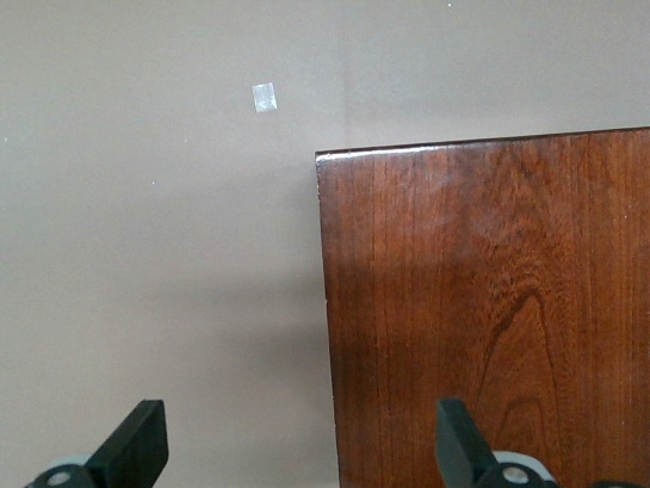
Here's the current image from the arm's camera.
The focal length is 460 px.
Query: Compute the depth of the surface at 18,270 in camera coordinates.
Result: 564 mm
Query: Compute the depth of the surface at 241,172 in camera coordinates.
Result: 548 mm
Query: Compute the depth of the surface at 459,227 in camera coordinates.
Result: 349 mm
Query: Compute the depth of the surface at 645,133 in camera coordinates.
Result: 342 mm
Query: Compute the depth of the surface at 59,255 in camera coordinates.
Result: 561 mm
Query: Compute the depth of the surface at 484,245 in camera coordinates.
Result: 352 mm
